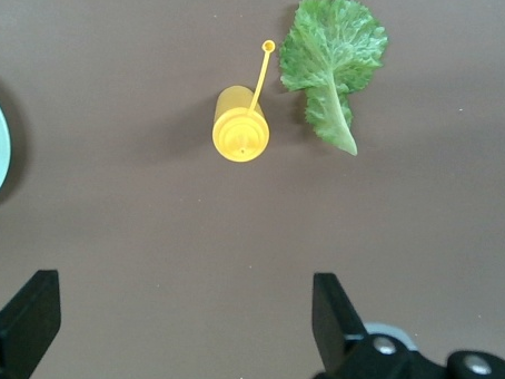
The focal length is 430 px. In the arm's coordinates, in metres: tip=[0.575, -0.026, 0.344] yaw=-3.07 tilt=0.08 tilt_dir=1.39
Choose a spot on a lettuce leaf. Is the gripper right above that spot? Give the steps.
Lettuce leaf: at (333, 61)
Spot straight below the gripper: (212, 120)
Gap right in the picture: about 0.132 m
Gap up in the picture: about 0.068 m
Picture right, in the arm's axes = (cos(yaw), sin(yaw)) = (cos(-3.07), sin(-3.07)) = (-0.997, -0.072)
Picture up, in the arm's axes = (-sin(yaw), cos(yaw)) = (0.072, -0.997)
Move = gap right * picture right + gap up * picture up = 0.132 * (-0.997, -0.072) + 0.068 * (0.072, -0.997) = (-0.127, -0.077) m
Target = tip + move = (0.575, -0.026) + (-0.127, -0.077) = (0.448, -0.103) m
Length of the move = sqrt((-0.127)^2 + (-0.077)^2) = 0.149 m
Lined up (within 0.02 m)? 0.149 >= 0.02, so no
